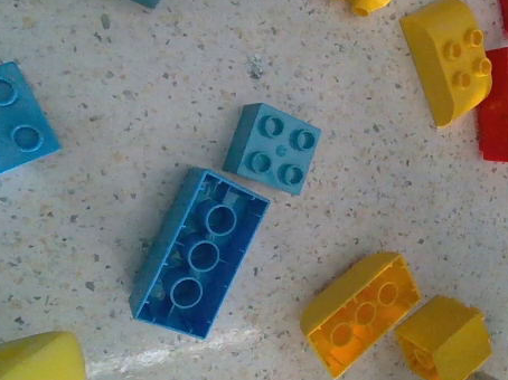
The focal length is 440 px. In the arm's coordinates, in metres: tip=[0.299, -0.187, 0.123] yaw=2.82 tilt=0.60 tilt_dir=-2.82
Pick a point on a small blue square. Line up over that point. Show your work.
Small blue square: at (274, 148)
Where the gripper would land: (185, 258)
Error right in the picture ≈ 0.039 m
Error up in the picture ≈ 0.045 m
Picture right, in the arm's axes = (cos(yaw), sin(yaw)) = (cos(2.82), sin(2.82)) = (-0.949, 0.316)
Picture up, in the arm's axes = (-sin(yaw), cos(yaw)) = (-0.316, -0.949)
Move = error right · picture right + error up · picture up = 0.039 · (-0.949, 0.316) + 0.045 · (-0.316, -0.949) = (-0.051, -0.030) m
Goal = tip + move = (0.299, -0.187) + (-0.051, -0.030) = (0.248, -0.217) m
Distance to move = √((-0.051)² + (-0.030)²) = 0.059 m
Lined up already (within 0.02 m)? 0.059 ≥ 0.02, so no
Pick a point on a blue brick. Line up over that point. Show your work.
Blue brick: at (203, 250)
Where the gripper would land: (185, 258)
Error right in the picture ≈ 0.008 m
Error up in the picture ≈ 0.002 m
Picture right, in the arm's axes = (cos(yaw), sin(yaw)) = (cos(2.82), sin(2.82)) = (-0.949, 0.316)
Picture up, in the arm's axes = (-sin(yaw), cos(yaw)) = (-0.316, -0.949)
Move = error right · picture right + error up · picture up = 0.008 · (-0.949, 0.316) + 0.002 · (-0.316, -0.949) = (-0.008, 0.001) m
Goal = tip + move = (0.299, -0.187) + (-0.008, 0.001) = (0.291, -0.186) m
Distance to move = √((-0.008)² + 0.001²) = 0.008 m
Lined up already (within 0.02 m)? 0.008 < 0.02, so yes
